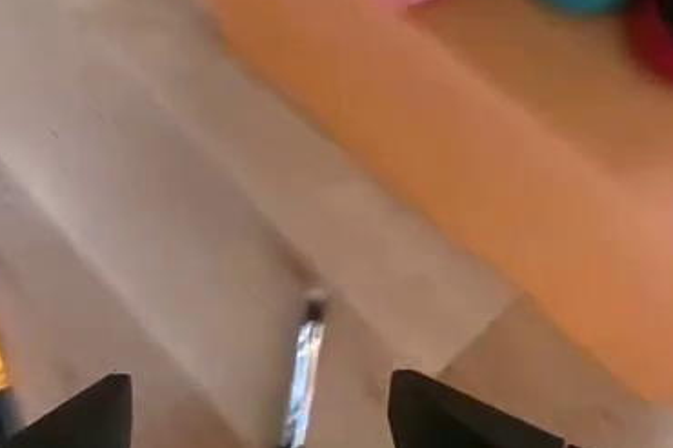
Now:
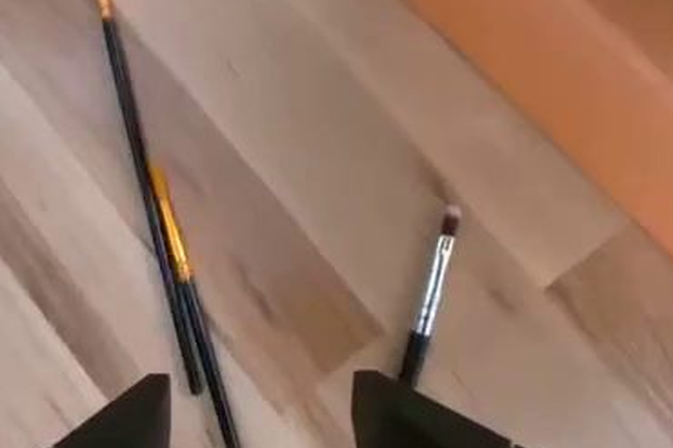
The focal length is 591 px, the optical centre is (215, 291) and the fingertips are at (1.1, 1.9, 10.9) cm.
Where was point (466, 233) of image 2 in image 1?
[335, 317]
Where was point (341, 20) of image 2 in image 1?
[180, 87]
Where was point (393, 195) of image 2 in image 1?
[247, 279]
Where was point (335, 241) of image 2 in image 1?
[183, 336]
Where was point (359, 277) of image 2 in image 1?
[215, 380]
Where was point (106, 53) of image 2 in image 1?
out of view
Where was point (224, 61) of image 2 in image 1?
[49, 128]
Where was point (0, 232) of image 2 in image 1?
out of view
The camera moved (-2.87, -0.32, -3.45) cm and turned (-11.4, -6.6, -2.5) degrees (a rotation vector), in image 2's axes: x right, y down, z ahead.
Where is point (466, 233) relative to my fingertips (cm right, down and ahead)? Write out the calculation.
Match in image 1: (335, 317)
Lens distortion: small
With the camera's turn undone = (335, 317) rotated by (11.4, 6.6, 2.5) degrees = (411, 205)
Shift in x = 411 - 466 = -55 px
Pixels from centre = 411 - 215 = 196 px
Depth = (focal length * move right - pixels from centre * move ahead) / shift = (591 * (-2.87) - 196 * (-3.45)) / (-55) = (-1696.17 - (-676.2)) / (-55) = -1019.97 / (-55) = 18.5 cm
Right of the camera = (x - centre x) * depth / focal length = (466 - 215) * 18.5 / 591 = 7.9 cm
Down from the camera = (y - centre y) * depth / focal length = (233 - 291) * 18.5 / 591 = -1.8 cm
Offset = (right, down, depth) - fingertips = (7.9, -1.8, 18.5) - (1.1, 1.9, 10.9) = (6.8, -3.7, 7.6) cm
Would the fingertips close on that exact spot? no
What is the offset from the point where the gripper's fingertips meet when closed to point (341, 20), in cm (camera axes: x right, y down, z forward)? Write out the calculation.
Match in image 1: (180, 87)
Lens distortion: small
With the camera's turn undone = (180, 87) rotated by (11.4, 6.6, 2.5) degrees = (261, -57)
Shift in x = 261 - 341 = -80 px
Pixels from centre = 261 - 215 = 46 px
Depth = (focal length * move right - pixels from centre * move ahead) / shift = (591 * (-2.87) - 46 * (-3.45)) / (-80) = (-1696.17 - (-158.7)) / (-80) = -1537.47 / (-80) = 19.2 cm
Right of the camera = (x - centre x) * depth / focal length = (341 - 215) * 19.2 / 591 = 4.1 cm
Down from the camera = (y - centre y) * depth / focal length = (20 - 291) * 19.2 / 591 = -8.8 cm
Offset = (right, down, depth) - fingertips = (4.1, -8.8, 19.2) - (1.1, 1.9, 10.9) = (3.0, -10.7, 8.3) cm
Would the fingertips close on that exact spot? no
